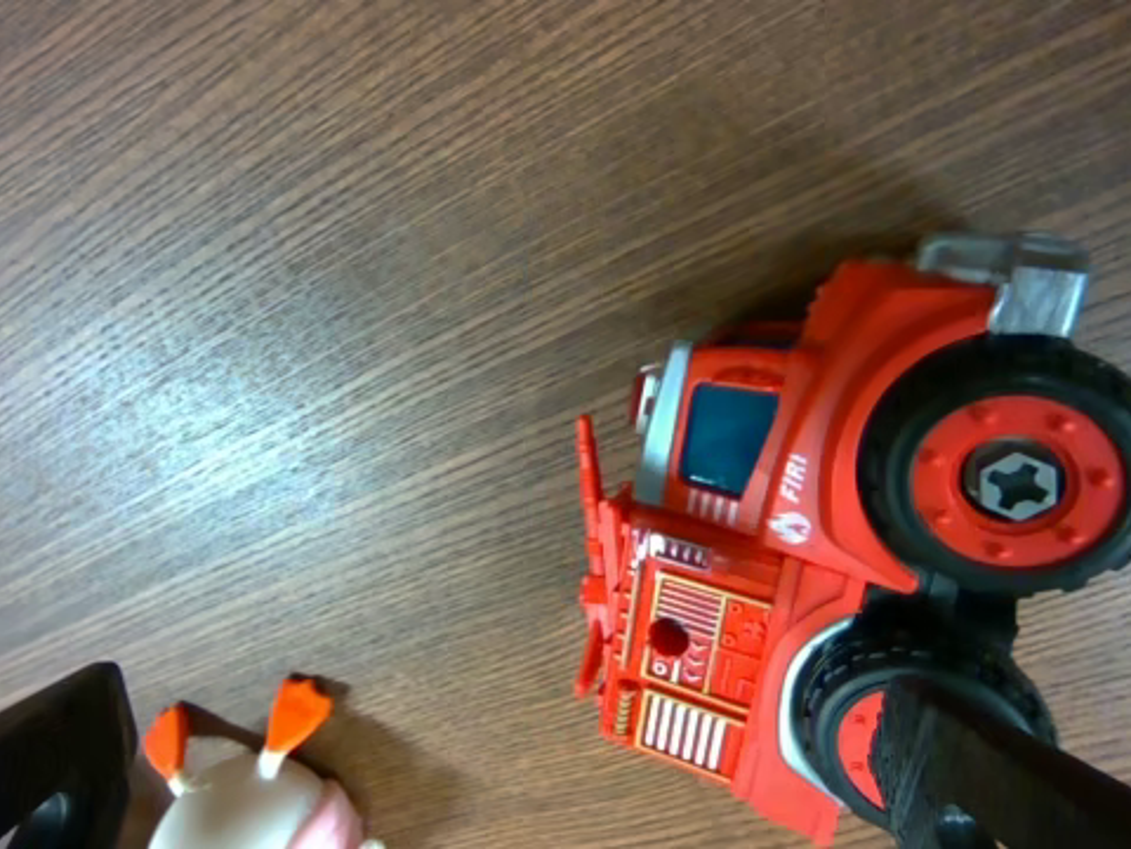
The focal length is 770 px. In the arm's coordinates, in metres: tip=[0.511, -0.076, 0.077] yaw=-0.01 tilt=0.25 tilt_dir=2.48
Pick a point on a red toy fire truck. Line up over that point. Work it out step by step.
Red toy fire truck: at (908, 461)
Going straight down, the gripper lands at: (578, 511)
Error right in the image ~ 0.048 m
Error up in the image ~ 0.027 m
Image right, in the arm's axes = (cos(yaw), sin(yaw)) = (cos(-0.01), sin(-0.01)) = (1.000, -0.010)
Image up, in the arm's axes = (-sin(yaw), cos(yaw)) = (0.010, 1.000)
Move = error right * image right + error up * image up = 0.048 * (1.000, -0.010) + 0.027 * (0.010, 1.000) = (0.048, 0.027) m
New position = tip + move = (0.511, -0.076) + (0.048, 0.027) = (0.559, -0.049) m
Distance to move = sqrt(0.048**2 + 0.027**2) = 0.055 m
Lined up already (within 0.02 m)? 0.055 >= 0.02, so no
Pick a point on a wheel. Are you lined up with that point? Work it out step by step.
Wheel: at (1019, 479)
Going straight down, the gripper lands at: (578, 511)
Error right in the image ~ 0.060 m
Error up in the image ~ 0.028 m
Image right, in the arm's axes = (cos(yaw), sin(yaw)) = (cos(-0.01), sin(-0.01)) = (1.000, -0.010)
Image up, in the arm's axes = (-sin(yaw), cos(yaw)) = (0.010, 1.000)
Move = error right * image right + error up * image up = 0.060 * (1.000, -0.010) + 0.028 * (0.010, 1.000) = (0.060, 0.027) m
New position = tip + move = (0.511, -0.076) + (0.060, 0.027) = (0.571, -0.049) m
Distance to move = sqrt(0.060**2 + 0.027**2) = 0.066 m
Lined up (within 0.02 m)? 0.066 >= 0.02, so no
